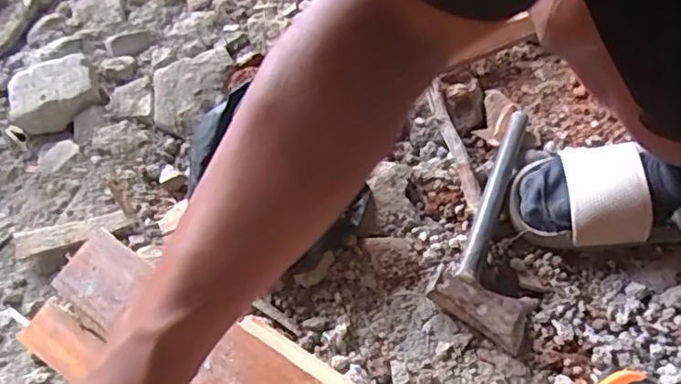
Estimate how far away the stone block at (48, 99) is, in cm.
69.7
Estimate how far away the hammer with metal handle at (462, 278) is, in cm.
58.0
